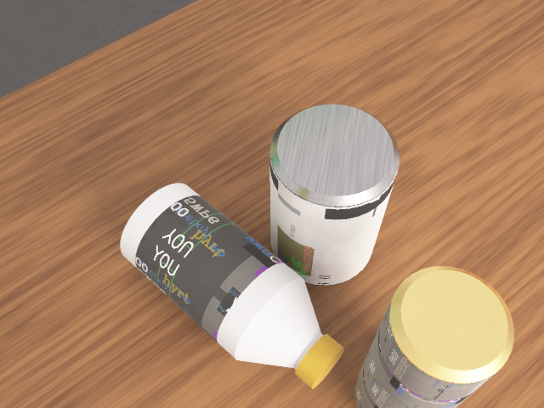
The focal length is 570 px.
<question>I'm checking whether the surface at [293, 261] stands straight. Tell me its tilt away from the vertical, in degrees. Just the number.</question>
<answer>0</answer>
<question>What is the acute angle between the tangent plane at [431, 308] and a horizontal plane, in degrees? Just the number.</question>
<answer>0</answer>
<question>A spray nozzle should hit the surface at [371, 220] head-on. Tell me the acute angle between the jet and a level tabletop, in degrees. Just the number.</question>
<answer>0</answer>
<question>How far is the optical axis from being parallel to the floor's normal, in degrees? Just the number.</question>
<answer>33</answer>
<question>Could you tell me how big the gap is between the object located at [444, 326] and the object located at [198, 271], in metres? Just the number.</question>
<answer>0.013</answer>
